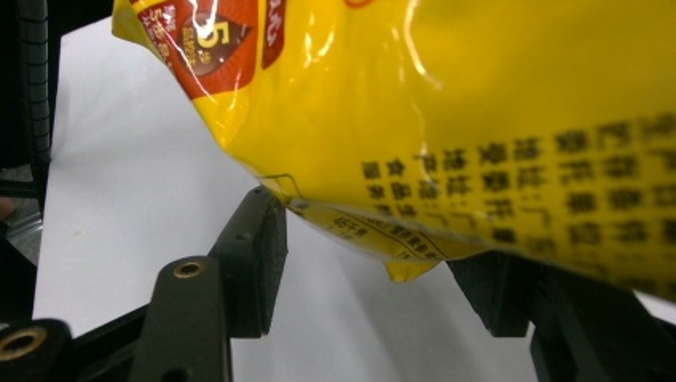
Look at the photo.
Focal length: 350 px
Q1. The point at (534, 322) and the point at (88, 194): which of them is farther from the lens?
A1. point at (88, 194)

Q2. The point at (565, 298) and the point at (78, 210): which of them is farther from the lens?
A2. point at (78, 210)

Q3. The point at (62, 118) and the point at (144, 280): which of them is farther from the lens?
A3. point at (62, 118)

Q4. what is distance between the point at (144, 280) and the point at (62, 118)
I need it in m.
A4. 0.166

